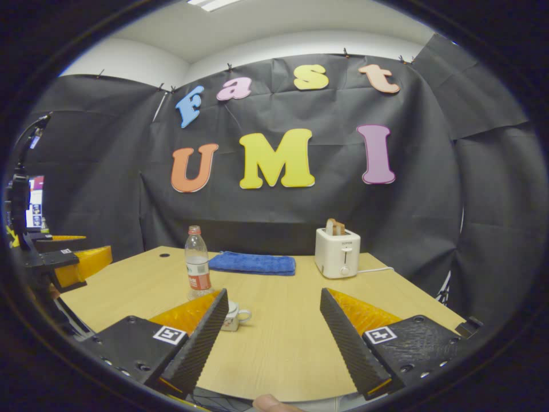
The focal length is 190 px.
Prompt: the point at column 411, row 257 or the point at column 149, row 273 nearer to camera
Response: The point at column 149, row 273.

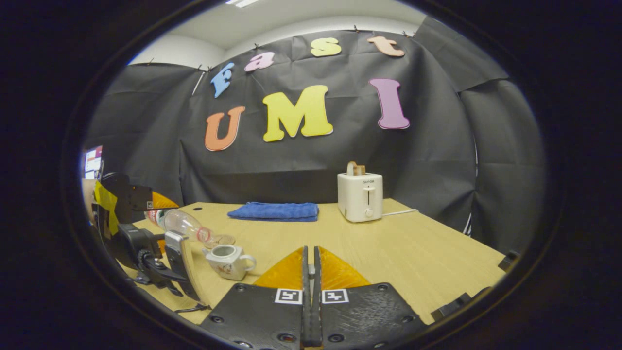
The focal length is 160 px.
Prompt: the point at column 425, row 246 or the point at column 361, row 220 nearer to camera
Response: The point at column 425, row 246.

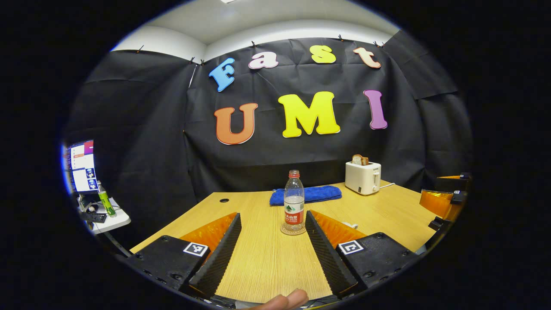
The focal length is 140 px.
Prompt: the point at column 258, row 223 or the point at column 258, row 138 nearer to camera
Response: The point at column 258, row 223.

